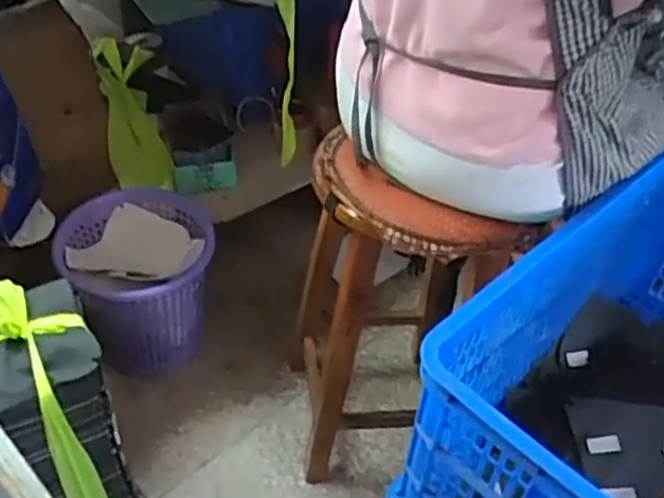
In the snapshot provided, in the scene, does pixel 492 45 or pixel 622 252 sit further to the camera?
pixel 622 252

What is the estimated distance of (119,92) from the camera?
188.6 centimetres

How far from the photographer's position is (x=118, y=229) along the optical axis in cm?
145.1

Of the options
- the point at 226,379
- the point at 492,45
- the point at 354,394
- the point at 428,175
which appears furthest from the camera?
the point at 226,379

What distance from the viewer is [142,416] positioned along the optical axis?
1.430 meters

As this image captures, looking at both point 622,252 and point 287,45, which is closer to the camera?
point 622,252

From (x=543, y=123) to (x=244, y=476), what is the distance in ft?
2.753

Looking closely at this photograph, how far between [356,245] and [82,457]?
49.4cm

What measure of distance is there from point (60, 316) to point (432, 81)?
1.963 ft

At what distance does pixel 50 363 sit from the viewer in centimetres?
92.7

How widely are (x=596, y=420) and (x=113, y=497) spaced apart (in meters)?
0.721

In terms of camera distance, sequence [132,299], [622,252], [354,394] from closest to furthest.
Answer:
[622,252]
[132,299]
[354,394]

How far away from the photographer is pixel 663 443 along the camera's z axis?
951 millimetres

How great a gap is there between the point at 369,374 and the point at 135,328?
18.26 inches

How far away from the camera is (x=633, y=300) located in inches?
46.94

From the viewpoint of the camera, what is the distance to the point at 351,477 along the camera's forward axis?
51.12 inches

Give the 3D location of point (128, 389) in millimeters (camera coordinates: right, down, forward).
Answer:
(-411, 284, 1439)

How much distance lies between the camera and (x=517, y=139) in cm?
77.9

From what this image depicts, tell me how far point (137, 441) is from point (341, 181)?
0.779 m

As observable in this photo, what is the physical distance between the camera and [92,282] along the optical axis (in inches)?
48.28

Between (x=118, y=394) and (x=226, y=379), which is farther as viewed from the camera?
(x=226, y=379)

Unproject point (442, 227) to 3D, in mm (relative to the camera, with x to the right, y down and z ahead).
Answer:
(128, -25, 863)

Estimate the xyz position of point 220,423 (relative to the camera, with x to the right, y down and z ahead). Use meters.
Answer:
(-0.212, 0.332, 1.364)
